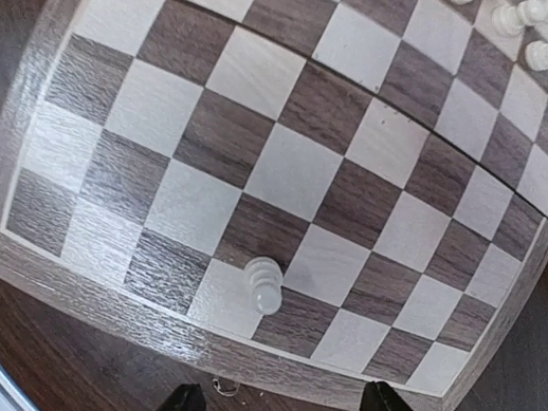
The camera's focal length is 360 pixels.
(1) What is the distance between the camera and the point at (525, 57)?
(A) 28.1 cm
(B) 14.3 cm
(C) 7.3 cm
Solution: (B)
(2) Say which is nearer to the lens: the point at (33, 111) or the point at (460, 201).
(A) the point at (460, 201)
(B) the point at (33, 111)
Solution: (B)
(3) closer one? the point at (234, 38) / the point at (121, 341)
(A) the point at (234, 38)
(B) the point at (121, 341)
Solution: (A)
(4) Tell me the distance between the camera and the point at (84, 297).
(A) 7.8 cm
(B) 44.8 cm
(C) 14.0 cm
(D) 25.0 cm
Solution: (C)
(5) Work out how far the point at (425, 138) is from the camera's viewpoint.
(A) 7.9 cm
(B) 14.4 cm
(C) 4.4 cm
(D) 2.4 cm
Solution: (B)
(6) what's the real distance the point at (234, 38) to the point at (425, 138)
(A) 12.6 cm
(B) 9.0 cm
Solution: (B)
